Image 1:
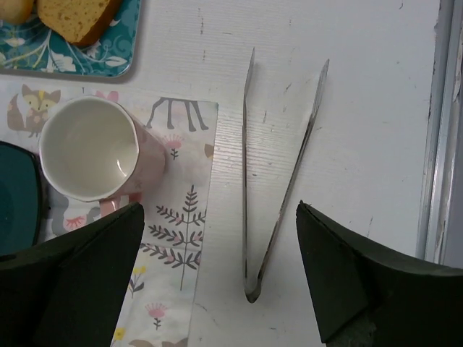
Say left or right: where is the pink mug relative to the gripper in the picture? Left.
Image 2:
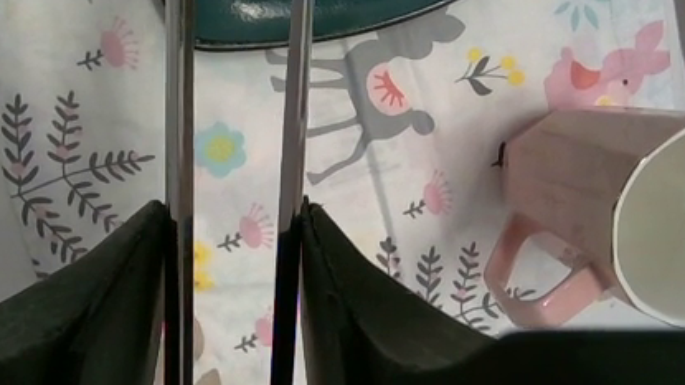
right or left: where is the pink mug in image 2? Right.
